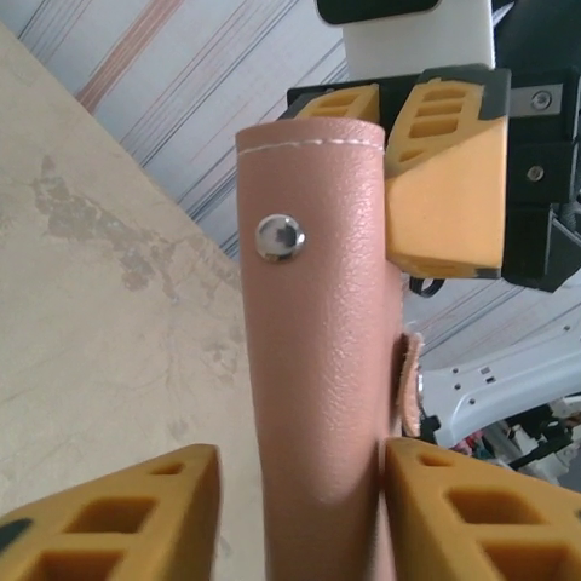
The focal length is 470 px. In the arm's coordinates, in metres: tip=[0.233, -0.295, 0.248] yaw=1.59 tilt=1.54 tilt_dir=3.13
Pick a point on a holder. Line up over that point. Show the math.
Holder: pixel (315, 351)
Going straight down, the gripper lands at: (296, 459)
Gap right in the image ≈ -0.017 m, ignoring height (the point only appears right of the landing spot because of the viewpoint)
Gap up in the image ≈ 0.000 m
Image right, in the arm's axes = (cos(yaw), sin(yaw)) = (cos(1.59), sin(1.59)) = (-0.019, 1.000)
Image up, in the arm's axes = (-sin(yaw), cos(yaw)) = (-1.000, -0.019)
Move = gap right * image right + gap up * image up = -0.017 * (-0.019, 1.000) + 0.000 * (-1.000, -0.019) = (0.000, -0.017) m
Goal = tip + move = (0.233, -0.295) + (0.000, -0.017) = (0.233, -0.312) m
Length of the move = sqrt(0.000^2 + (-0.017)^2) = 0.017 m
Lined up before the move (within 0.02 m)? 0.017 < 0.02, so yes
